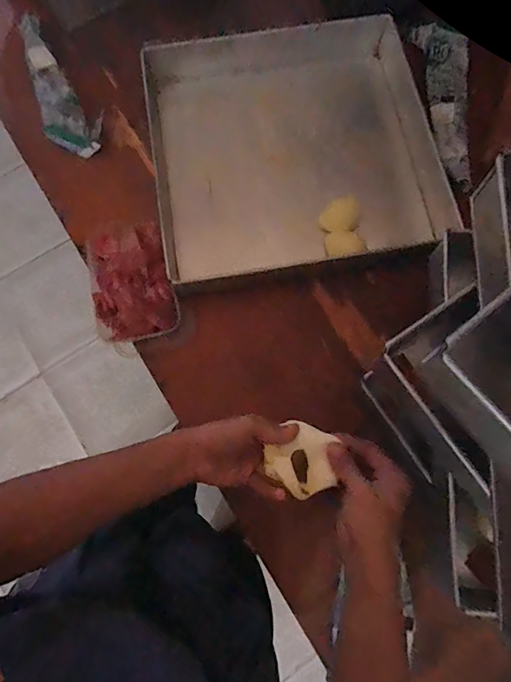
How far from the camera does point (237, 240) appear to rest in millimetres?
643

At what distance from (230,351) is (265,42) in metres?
0.498

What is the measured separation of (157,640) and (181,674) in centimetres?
3.2

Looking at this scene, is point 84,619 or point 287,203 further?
point 287,203

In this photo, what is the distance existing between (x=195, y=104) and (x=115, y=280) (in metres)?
0.344

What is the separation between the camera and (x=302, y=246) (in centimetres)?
63.0

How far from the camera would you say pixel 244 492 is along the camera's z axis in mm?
608

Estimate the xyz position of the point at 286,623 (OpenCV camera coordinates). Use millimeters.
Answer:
(57, 516, 754)

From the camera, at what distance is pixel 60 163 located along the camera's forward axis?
673 millimetres

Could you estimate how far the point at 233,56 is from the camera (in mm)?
675

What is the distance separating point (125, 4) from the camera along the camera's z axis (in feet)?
2.488

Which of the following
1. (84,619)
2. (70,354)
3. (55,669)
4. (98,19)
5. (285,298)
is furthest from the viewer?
(70,354)

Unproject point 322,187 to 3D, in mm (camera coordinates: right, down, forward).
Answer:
(108, -248, 667)

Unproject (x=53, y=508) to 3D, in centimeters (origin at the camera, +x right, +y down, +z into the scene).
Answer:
(-17.9, 14.9, 36.6)

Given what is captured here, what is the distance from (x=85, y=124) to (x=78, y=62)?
14.8 centimetres

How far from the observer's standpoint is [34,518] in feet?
1.173

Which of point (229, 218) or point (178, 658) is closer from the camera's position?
point (178, 658)

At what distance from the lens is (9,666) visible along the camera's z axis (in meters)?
0.235

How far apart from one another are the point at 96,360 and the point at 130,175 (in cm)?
95.0

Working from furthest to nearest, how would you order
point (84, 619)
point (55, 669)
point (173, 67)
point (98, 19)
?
point (98, 19) > point (173, 67) > point (84, 619) > point (55, 669)

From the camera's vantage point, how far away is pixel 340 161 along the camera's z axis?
0.670 meters

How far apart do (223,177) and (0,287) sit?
49.68 inches

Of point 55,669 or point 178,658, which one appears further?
point 178,658
